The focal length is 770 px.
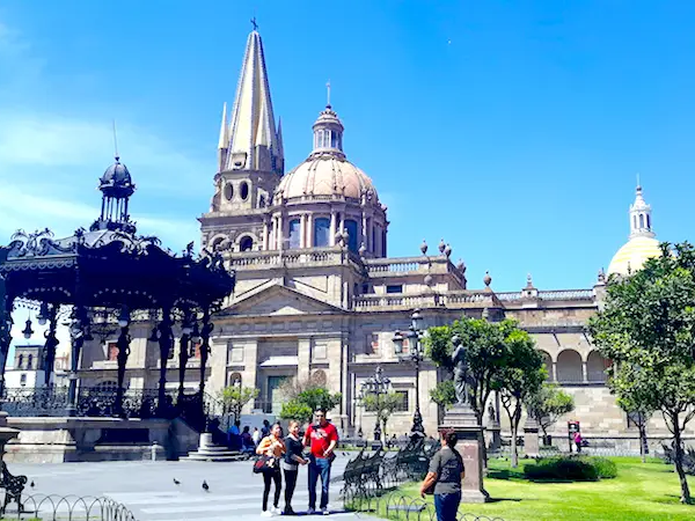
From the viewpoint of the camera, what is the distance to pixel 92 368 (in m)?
55.2

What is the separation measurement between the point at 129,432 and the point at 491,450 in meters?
18.0

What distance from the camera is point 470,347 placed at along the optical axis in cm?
2463

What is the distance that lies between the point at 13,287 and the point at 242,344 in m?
27.2

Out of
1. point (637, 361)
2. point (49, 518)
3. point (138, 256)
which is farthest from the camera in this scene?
point (138, 256)

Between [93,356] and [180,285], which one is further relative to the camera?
[93,356]

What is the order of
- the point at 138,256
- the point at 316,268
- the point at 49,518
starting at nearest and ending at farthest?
the point at 49,518, the point at 138,256, the point at 316,268

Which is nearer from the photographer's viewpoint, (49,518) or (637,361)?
(49,518)

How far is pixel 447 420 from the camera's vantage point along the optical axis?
14843 millimetres

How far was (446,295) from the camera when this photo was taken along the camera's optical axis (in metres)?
48.6

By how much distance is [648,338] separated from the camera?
13.7 m

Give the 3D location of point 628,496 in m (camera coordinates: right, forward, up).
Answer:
(6.31, 17.01, -5.29)

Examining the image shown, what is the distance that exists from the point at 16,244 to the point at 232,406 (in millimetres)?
23678

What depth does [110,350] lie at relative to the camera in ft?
185

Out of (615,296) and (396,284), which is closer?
(615,296)

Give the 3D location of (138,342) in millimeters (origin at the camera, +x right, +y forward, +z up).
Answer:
(-14700, 54821, -5749)

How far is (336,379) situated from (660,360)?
3607 cm

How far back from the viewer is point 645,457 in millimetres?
31548

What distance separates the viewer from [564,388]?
153 feet

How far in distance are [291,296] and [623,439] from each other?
73.2 feet

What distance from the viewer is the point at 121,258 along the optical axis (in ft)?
76.5

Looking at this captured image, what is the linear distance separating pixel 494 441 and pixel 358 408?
1260cm

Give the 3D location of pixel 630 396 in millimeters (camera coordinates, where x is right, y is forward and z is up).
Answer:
(7208, 19281, -3466)
